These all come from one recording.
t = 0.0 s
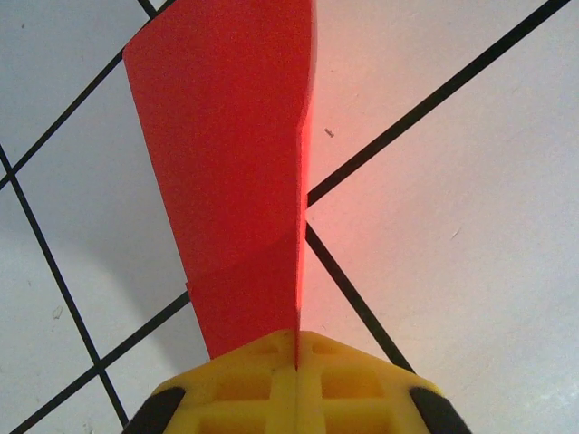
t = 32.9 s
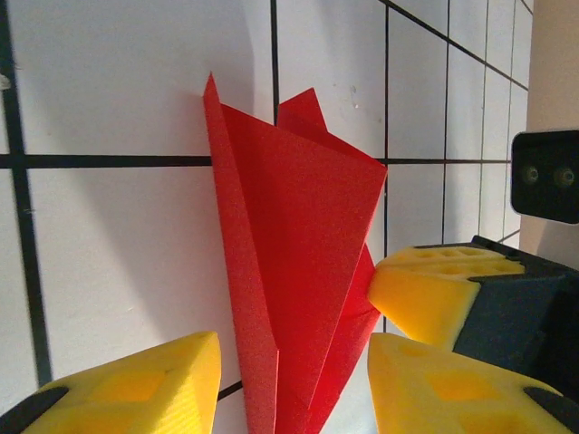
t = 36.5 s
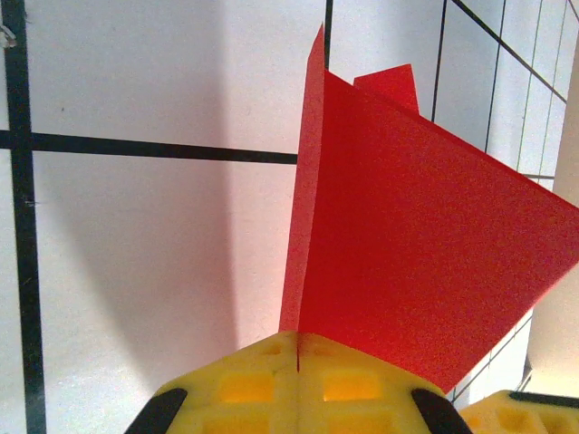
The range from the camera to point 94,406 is 9.7cm.
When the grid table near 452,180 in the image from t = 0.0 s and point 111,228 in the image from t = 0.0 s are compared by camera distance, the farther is point 111,228 in the image from t = 0.0 s.
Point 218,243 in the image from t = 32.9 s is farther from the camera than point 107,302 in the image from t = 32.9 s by 3.0cm.
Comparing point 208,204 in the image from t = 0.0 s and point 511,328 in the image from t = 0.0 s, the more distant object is point 208,204 in the image from t = 0.0 s.
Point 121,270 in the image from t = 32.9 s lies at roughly 12.0cm from the camera.
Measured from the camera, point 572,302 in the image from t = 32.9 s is 14.0cm away.
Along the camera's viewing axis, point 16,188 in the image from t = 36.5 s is 7.8cm out.
